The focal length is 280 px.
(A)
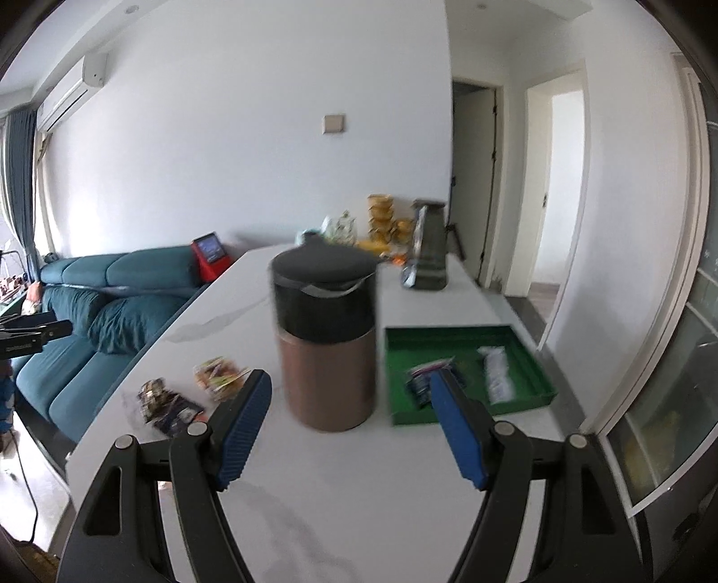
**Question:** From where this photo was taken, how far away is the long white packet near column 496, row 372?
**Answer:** 435 millimeters.

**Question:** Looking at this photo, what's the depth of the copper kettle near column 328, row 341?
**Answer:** 297 millimeters.

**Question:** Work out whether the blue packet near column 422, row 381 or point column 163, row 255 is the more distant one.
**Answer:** Point column 163, row 255.

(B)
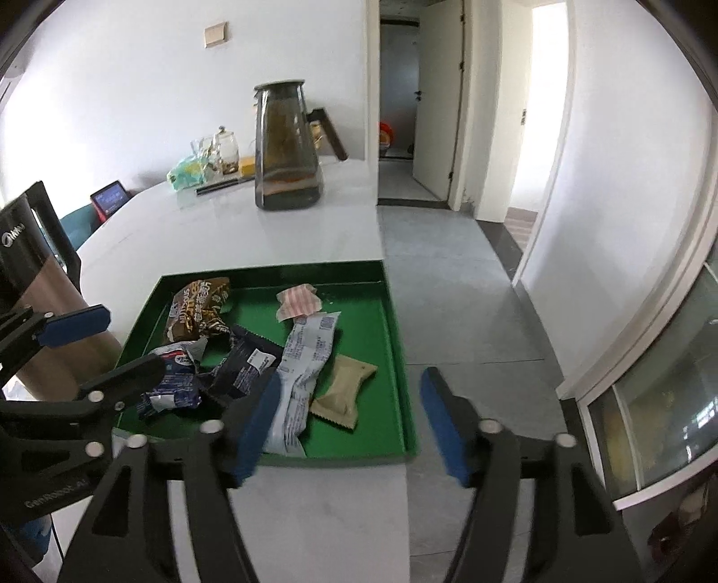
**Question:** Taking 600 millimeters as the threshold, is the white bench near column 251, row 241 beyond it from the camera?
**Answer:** No.

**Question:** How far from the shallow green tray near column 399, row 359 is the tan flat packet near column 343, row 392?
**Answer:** 56 millimeters.

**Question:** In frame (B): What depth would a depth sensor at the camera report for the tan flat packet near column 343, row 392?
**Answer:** 216 millimeters.

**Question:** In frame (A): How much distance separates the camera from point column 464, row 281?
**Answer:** 817 millimeters.

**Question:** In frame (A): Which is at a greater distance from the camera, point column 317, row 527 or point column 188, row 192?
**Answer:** Point column 188, row 192.

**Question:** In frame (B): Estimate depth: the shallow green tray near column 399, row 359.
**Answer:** 231 millimeters.

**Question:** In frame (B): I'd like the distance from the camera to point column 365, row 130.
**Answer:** 759 millimeters.

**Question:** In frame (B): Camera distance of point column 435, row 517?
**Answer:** 678 millimeters.

